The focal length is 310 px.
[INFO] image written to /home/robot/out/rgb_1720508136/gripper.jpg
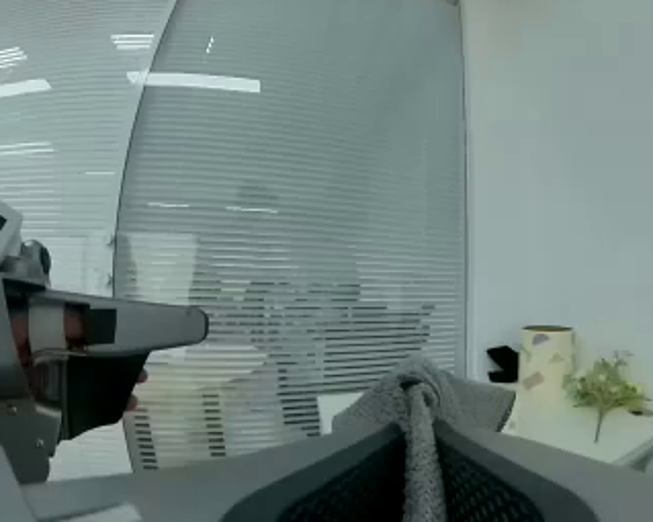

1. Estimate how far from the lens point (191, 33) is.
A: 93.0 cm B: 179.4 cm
A
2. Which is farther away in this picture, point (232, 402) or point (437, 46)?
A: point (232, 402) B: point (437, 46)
B
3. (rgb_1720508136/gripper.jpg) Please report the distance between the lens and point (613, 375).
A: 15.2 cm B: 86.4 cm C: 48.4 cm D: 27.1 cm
C
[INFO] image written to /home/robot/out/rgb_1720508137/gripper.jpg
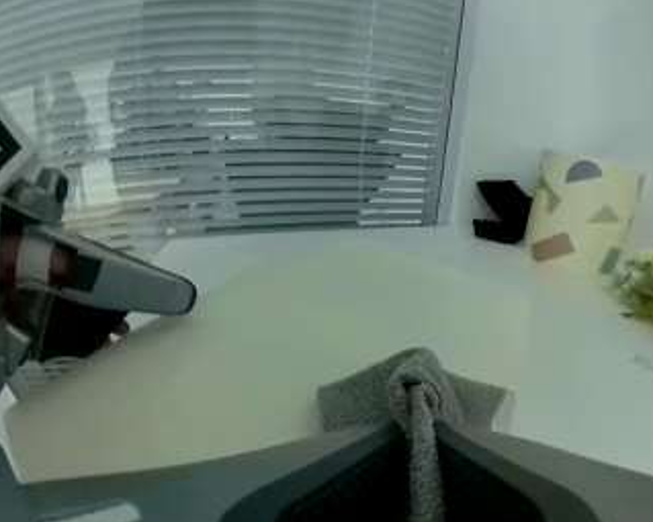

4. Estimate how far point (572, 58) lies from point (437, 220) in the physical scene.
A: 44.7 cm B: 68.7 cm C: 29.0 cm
A
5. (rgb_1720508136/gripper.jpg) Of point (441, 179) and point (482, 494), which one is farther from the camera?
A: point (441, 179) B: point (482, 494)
A
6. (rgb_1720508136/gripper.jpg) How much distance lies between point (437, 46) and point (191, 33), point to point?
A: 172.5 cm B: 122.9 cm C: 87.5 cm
C
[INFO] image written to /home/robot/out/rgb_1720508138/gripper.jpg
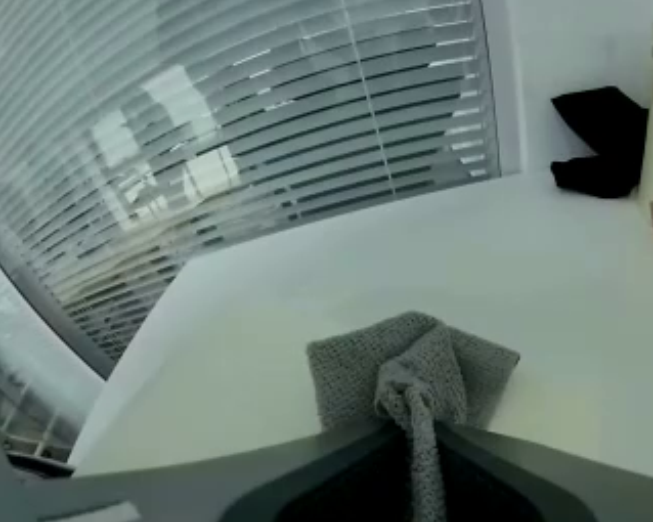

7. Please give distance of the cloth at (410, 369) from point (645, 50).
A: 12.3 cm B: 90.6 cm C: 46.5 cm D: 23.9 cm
C
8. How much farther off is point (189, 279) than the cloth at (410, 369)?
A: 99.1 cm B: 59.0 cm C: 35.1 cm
C
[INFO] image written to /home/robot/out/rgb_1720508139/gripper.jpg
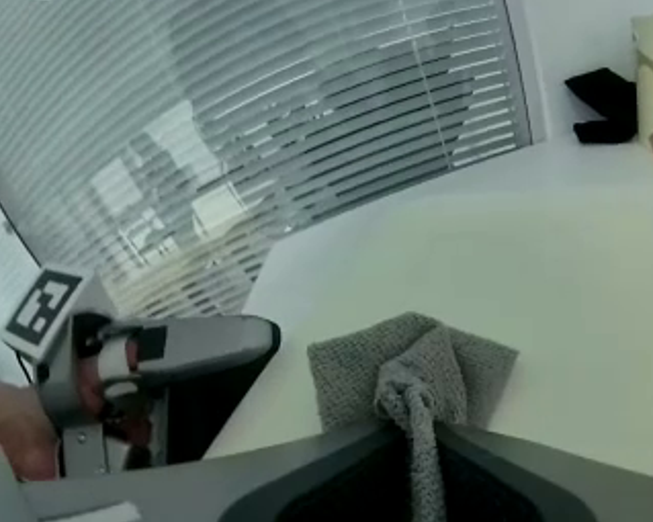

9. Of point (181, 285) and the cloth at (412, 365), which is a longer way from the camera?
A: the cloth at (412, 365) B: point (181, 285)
B
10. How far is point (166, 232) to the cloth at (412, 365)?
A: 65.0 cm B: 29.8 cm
A
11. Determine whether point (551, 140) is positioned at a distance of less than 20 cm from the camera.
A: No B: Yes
A
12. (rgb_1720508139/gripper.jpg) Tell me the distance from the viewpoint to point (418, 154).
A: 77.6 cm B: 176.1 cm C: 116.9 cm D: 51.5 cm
D
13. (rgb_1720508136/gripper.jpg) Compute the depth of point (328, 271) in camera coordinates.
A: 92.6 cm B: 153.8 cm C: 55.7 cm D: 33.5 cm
A
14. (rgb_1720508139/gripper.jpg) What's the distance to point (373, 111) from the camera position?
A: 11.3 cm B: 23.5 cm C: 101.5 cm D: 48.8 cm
D
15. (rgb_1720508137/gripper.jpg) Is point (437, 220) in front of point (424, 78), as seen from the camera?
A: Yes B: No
B
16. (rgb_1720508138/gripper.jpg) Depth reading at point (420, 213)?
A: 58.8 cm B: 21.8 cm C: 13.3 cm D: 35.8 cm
D
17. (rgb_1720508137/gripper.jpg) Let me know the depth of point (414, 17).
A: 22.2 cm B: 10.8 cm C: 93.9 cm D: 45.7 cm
D
